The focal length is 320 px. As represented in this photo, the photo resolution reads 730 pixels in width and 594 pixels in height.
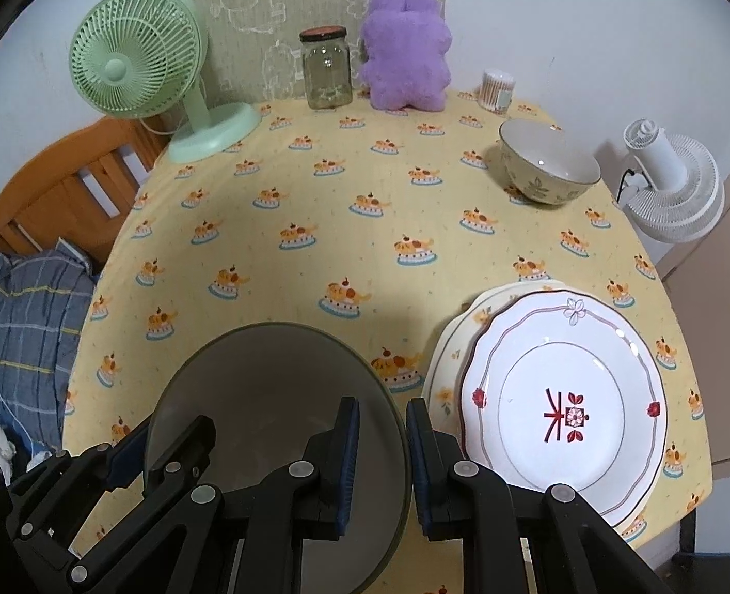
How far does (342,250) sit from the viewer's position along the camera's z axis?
29.9 cm

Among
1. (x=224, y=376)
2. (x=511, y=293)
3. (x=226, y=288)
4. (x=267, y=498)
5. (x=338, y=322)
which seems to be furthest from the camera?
(x=226, y=288)

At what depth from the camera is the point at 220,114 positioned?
450 millimetres

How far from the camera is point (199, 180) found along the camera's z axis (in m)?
0.38

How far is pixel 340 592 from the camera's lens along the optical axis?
0.07m

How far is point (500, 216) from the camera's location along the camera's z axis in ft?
1.04

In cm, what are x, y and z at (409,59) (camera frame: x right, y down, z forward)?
(6.0, -35.5, 37.4)

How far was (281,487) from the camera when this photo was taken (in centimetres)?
6.7

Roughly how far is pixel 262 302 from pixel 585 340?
273 millimetres

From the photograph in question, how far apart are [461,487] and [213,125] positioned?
0.57 meters

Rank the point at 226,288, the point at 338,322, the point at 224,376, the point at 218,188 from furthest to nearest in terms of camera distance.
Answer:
1. the point at 218,188
2. the point at 226,288
3. the point at 338,322
4. the point at 224,376

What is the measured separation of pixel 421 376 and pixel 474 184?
0.787 feet

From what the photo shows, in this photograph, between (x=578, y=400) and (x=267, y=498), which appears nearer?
(x=267, y=498)

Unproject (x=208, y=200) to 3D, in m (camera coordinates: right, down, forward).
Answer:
(-0.196, -0.125, 0.355)

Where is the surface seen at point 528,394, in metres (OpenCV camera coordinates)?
(0.115, 0.067, 0.195)

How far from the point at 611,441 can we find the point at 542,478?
6.7 centimetres

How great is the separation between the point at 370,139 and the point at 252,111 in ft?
0.76

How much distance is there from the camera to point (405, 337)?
0.25m

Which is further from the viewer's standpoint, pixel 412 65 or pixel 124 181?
pixel 124 181

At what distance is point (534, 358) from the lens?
0.21 metres

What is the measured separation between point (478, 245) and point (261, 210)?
9.27 inches

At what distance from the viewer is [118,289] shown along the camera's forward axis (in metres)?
0.29

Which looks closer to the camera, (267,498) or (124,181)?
(267,498)
